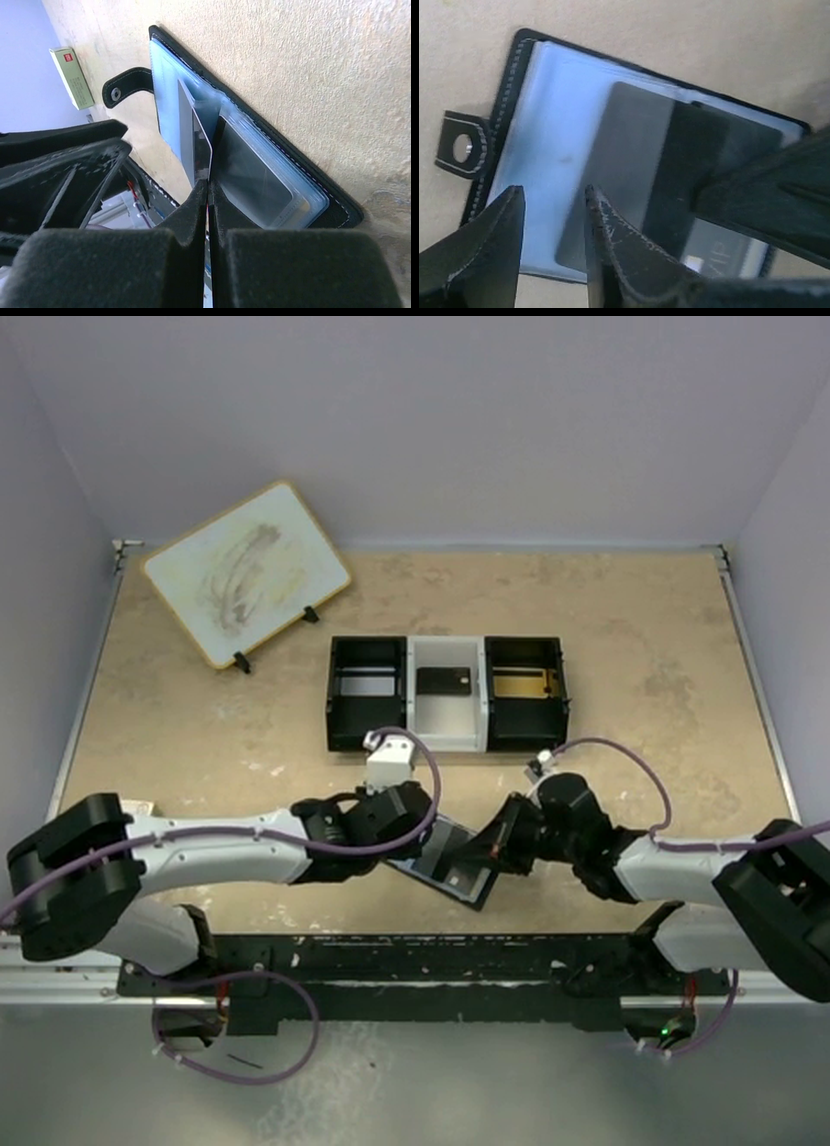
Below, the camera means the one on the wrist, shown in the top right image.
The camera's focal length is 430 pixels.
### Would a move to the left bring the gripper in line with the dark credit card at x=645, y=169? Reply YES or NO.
NO.

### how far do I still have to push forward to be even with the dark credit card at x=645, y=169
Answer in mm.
Approx. 33 millimetres.

